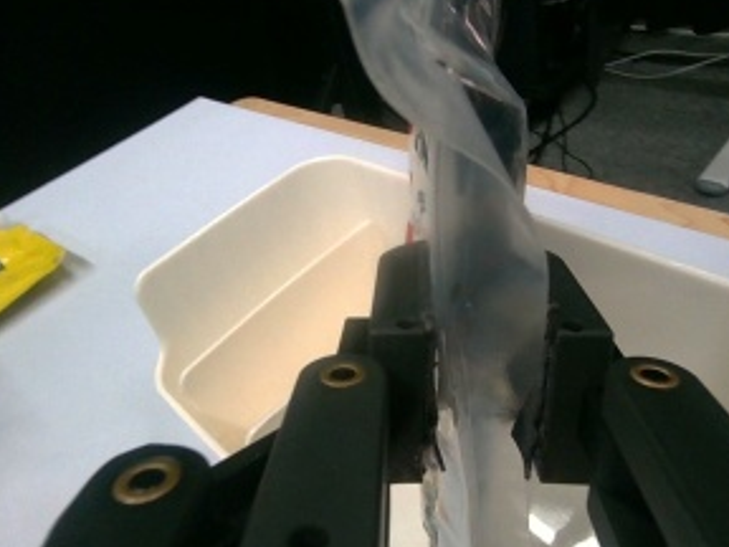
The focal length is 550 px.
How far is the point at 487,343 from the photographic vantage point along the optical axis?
0.08 m

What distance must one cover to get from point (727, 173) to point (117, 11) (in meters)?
1.40

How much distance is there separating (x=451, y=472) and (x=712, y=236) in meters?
0.30

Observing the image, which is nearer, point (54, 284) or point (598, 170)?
point (54, 284)

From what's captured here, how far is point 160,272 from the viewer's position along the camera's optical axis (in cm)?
26.1

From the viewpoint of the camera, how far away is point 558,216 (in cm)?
35.4

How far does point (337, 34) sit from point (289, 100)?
0.23m

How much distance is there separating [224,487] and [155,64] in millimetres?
1388

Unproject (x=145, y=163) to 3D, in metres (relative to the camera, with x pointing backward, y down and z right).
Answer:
(-0.560, -0.109, -0.214)

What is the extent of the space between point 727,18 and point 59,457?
6.883 feet

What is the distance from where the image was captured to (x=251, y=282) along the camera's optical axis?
29.5 centimetres

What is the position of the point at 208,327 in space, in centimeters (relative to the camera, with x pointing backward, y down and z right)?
(-28.4, 2.7, -7.7)

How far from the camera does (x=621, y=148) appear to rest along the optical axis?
1.45m

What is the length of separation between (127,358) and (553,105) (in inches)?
61.89

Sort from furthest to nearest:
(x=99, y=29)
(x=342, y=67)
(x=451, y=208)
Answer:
(x=342, y=67)
(x=99, y=29)
(x=451, y=208)

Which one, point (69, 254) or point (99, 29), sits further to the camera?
point (99, 29)

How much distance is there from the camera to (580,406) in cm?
7.9

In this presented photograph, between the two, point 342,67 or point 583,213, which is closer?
point 583,213

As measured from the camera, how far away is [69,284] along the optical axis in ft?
1.42

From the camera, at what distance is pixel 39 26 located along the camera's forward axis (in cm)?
109.5

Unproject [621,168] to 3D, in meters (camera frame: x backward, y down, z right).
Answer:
(-1.392, -0.277, 0.679)

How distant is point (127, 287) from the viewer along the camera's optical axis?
414 millimetres

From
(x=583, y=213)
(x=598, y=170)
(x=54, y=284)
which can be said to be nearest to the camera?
(x=583, y=213)
